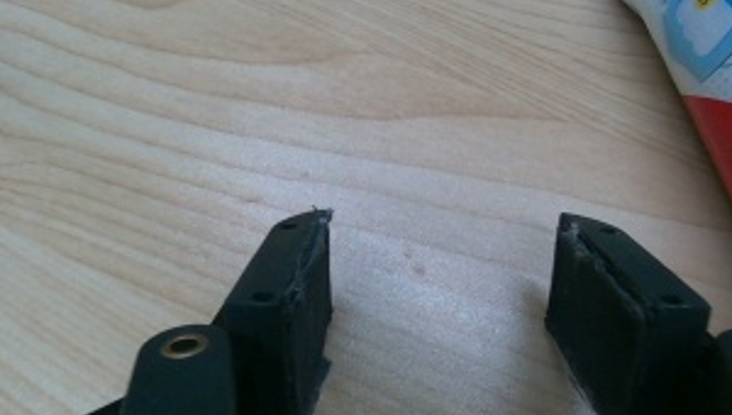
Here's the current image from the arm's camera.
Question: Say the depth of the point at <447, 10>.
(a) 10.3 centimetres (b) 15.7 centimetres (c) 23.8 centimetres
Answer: b

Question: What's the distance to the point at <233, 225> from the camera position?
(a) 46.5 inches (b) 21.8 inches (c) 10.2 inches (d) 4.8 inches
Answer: d

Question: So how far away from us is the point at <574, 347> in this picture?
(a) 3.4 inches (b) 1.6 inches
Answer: a

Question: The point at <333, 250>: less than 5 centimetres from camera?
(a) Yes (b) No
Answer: b

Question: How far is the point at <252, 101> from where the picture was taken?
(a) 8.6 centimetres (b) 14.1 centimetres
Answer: b

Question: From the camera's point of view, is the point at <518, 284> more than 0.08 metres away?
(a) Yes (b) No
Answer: a

